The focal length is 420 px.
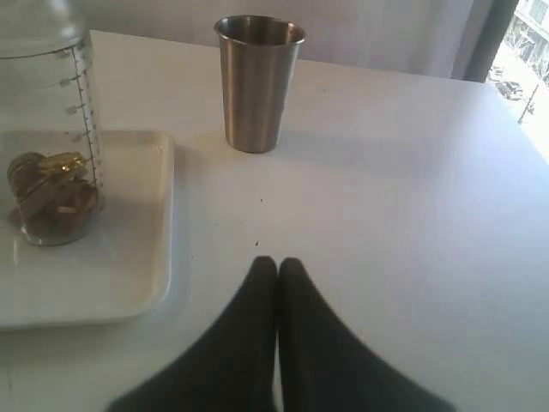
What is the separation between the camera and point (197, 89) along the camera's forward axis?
594 mm

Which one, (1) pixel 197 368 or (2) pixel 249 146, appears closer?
(1) pixel 197 368

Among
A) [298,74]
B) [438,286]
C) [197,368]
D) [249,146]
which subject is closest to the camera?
[197,368]

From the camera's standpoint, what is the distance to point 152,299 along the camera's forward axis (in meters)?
0.289

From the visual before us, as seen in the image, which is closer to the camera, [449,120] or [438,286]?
[438,286]

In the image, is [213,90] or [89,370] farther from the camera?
[213,90]

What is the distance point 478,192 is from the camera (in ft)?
1.453

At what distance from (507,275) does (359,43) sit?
0.482 m

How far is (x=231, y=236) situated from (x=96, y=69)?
0.405m

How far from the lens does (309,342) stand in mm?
75

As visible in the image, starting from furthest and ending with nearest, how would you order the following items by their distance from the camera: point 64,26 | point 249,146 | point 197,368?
point 249,146, point 64,26, point 197,368

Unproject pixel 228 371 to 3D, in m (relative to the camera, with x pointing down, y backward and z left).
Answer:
(0.028, -0.065, 0.007)

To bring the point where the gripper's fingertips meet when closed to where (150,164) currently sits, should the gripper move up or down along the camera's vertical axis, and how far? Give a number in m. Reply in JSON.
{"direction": "up", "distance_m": 0.057}

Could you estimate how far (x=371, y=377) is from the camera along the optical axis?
0.064 metres

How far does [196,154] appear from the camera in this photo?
1.499 ft

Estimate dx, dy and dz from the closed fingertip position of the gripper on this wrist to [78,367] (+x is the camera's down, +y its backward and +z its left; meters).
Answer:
(0.074, -0.133, 0.117)

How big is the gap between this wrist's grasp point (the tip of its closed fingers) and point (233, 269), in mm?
211

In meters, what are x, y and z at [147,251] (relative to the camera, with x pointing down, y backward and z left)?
(0.050, -0.333, 0.099)

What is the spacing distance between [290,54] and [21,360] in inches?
12.45

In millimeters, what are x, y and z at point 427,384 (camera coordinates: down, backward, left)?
(122, -264, -95)

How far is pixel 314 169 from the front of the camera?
0.453 m

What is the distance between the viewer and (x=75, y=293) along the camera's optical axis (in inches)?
11.66

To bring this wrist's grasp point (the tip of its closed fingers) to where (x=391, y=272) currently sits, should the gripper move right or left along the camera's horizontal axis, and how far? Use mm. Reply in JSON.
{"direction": "right", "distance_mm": 93}

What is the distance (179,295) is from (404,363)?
0.517ft

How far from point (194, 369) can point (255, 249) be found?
0.282m

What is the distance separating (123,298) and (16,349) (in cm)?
6.7

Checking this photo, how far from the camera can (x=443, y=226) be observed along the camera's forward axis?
1.289 ft
